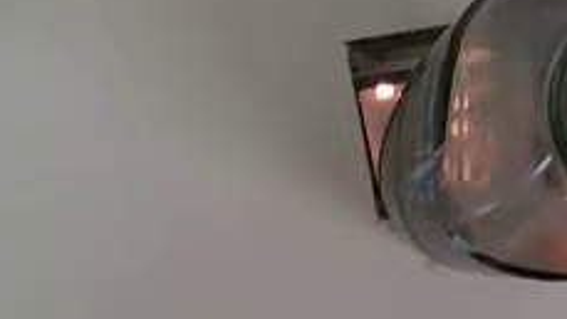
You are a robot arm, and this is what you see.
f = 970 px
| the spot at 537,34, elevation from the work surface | 135 mm |
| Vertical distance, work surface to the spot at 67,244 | 0 mm |
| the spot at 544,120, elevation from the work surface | 145 mm |
